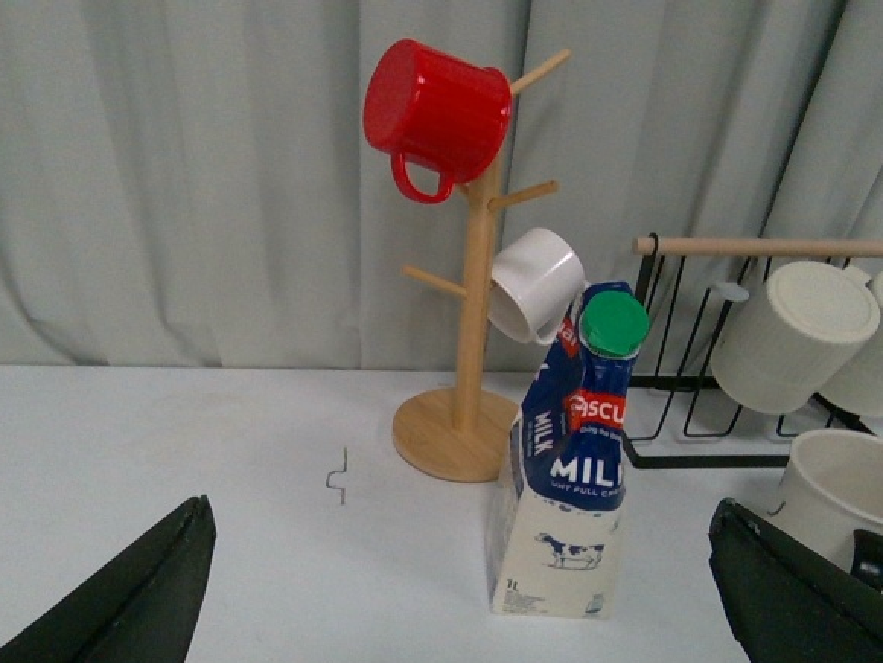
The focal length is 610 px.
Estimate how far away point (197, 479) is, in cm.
49.0
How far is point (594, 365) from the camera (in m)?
0.29
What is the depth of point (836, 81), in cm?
45.9
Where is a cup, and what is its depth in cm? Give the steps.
Position in the image: (437, 110)
Opposite edges: (407, 196), (455, 57)
Apparent size = sqrt((455 - 407)**2 + (196 - 57)**2) = 147 px
Real size ~ 8.4 cm
Distance = focal length * real size / apparent size = 610 * 8.4 / 147 = 34.9 cm
